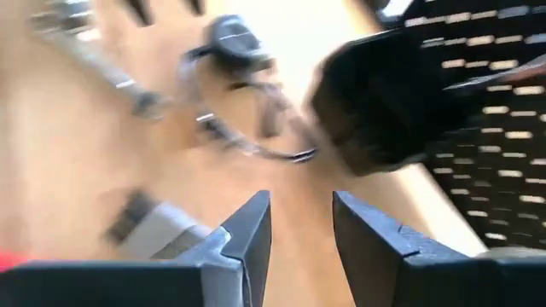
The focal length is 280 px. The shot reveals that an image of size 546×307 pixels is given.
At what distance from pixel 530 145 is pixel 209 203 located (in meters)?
0.26

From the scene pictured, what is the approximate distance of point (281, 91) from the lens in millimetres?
306

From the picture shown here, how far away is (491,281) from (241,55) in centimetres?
26.3

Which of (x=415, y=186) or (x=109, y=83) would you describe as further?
(x=415, y=186)

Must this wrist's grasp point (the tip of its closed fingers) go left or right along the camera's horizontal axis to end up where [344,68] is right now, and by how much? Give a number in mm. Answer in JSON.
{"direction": "right", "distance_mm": 41}

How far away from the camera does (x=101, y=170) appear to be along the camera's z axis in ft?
0.69

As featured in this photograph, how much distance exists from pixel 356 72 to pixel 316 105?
4.6cm

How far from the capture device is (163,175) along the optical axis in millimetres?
223

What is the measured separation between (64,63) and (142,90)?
0.07m

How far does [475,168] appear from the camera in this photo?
25.7 cm

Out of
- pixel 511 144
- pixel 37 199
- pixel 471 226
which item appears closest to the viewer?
pixel 37 199

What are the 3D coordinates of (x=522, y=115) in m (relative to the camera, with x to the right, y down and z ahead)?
(0.188, -0.030, 0.211)

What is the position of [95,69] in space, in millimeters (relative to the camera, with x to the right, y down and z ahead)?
(-164, -76, 245)

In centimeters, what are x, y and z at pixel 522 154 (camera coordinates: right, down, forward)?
(20.0, 0.0, 22.4)

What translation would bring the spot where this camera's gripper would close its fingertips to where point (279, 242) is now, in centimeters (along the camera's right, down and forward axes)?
(-1.0, 5.5, 12.1)

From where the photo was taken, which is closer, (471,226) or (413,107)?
(413,107)

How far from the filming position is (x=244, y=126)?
27.0 cm

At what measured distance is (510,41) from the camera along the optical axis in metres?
0.20

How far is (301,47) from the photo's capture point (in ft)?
1.15

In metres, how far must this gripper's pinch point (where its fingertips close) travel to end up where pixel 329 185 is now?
0.17

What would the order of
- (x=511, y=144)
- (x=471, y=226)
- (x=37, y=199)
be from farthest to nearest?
1. (x=471, y=226)
2. (x=511, y=144)
3. (x=37, y=199)

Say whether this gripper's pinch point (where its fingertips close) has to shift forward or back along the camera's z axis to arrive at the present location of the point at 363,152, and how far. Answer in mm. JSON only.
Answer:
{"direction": "forward", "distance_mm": 100}

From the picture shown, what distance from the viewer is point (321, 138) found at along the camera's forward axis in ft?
0.97

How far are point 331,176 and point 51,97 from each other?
0.25 meters

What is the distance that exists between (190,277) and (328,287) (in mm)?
220

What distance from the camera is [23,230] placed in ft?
0.58

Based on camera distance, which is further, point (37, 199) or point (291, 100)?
point (291, 100)
